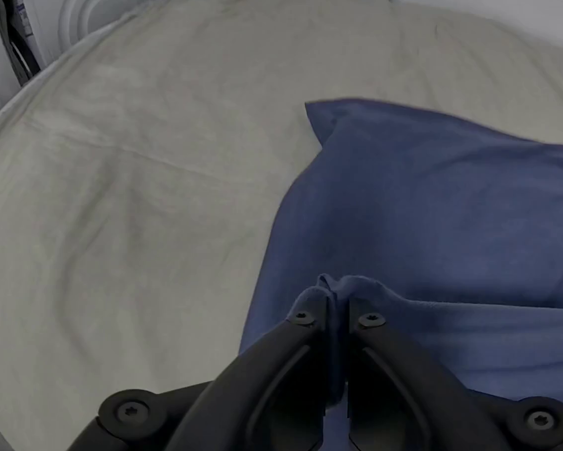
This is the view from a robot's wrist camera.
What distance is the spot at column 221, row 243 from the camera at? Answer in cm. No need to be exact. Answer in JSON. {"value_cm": 20}
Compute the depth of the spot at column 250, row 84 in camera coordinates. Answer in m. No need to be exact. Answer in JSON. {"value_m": 0.31}
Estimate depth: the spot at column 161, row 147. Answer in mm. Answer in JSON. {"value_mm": 265}
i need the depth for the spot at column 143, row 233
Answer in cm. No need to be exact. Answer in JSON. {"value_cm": 21}
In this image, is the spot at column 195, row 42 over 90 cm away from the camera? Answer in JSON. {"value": false}
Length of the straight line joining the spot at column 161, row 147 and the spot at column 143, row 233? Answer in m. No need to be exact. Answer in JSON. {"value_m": 0.10}
